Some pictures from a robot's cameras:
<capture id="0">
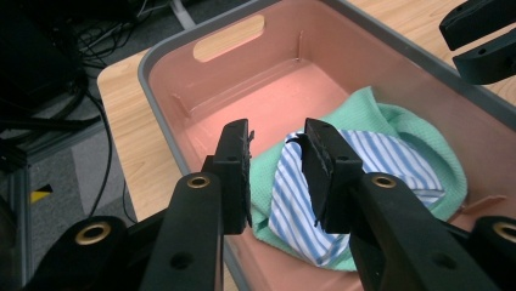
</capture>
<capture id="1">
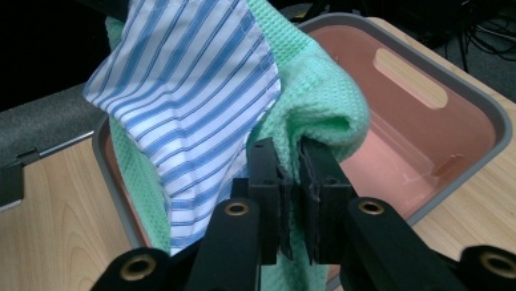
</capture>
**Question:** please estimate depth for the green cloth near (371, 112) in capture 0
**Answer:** Around 24.3 cm.

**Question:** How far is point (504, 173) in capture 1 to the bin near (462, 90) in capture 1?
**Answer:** About 11.6 cm, straight-line.

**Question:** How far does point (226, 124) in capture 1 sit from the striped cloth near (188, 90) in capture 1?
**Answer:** Best guess: 2.6 cm.

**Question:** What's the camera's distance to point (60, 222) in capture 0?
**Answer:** Roughly 101.5 cm from the viewpoint.

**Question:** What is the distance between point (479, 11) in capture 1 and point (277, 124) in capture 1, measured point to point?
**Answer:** 177.3 cm

